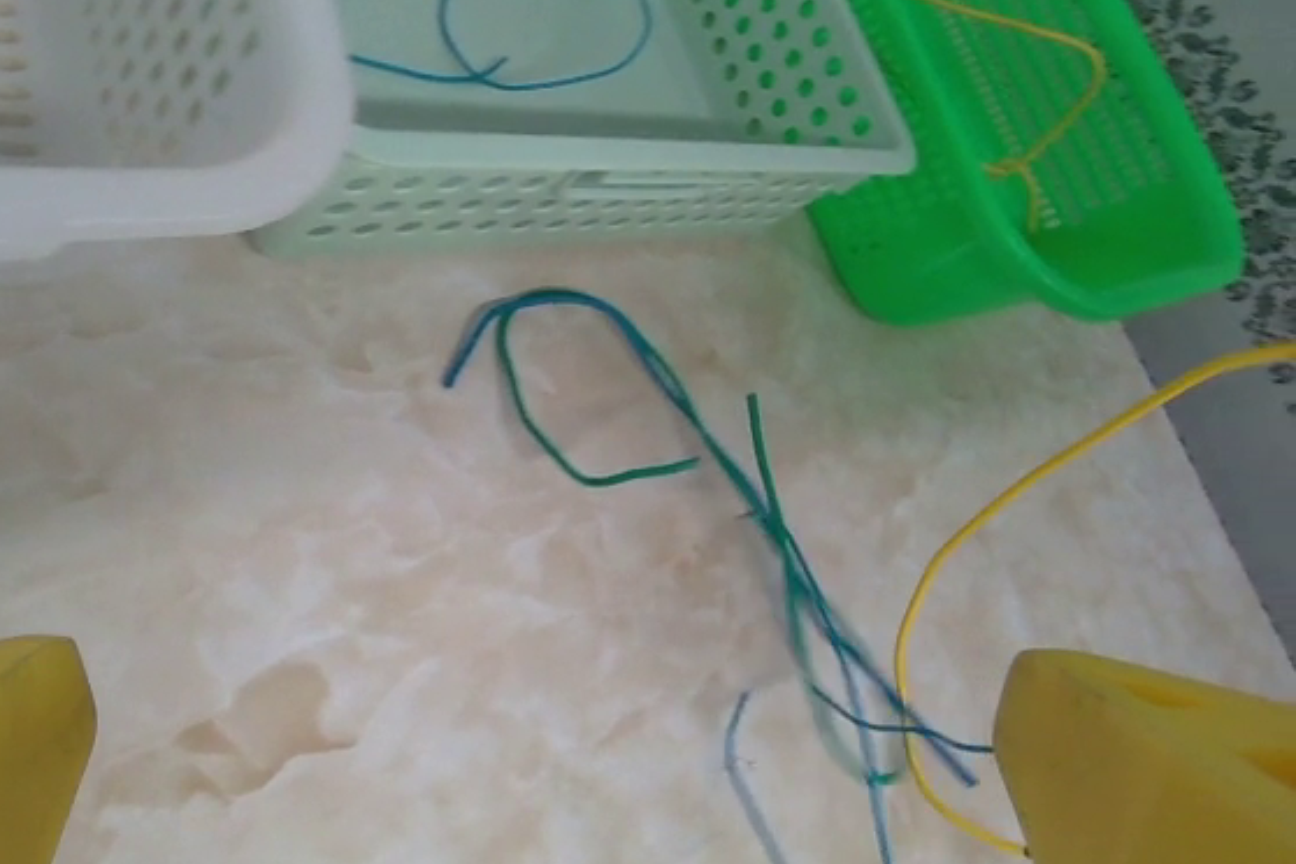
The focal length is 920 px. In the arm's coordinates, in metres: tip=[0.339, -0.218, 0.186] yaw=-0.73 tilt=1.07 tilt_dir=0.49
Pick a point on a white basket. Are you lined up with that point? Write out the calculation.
White basket: pixel (105, 63)
Spot straight below the gripper: (165, 782)
Error right in the picture ≈ -0.060 m
Error up in the picture ≈ 0.178 m
Picture right, in the arm's axes = (cos(yaw), sin(yaw)) = (cos(-0.73), sin(-0.73)) = (0.745, -0.667)
Picture up, in the arm's axes = (-sin(yaw), cos(yaw)) = (0.667, 0.745)
Move = error right * picture right + error up * picture up = -0.060 * (0.745, -0.667) + 0.178 * (0.667, 0.745) = (0.074, 0.173) m
Target = tip + move = (0.339, -0.218) + (0.074, 0.173) = (0.413, -0.045) m
Distance to move = sqrt(0.074^2 + 0.173^2) = 0.188 m
Lined up (within 0.02 m)? 0.188 >= 0.02, so no
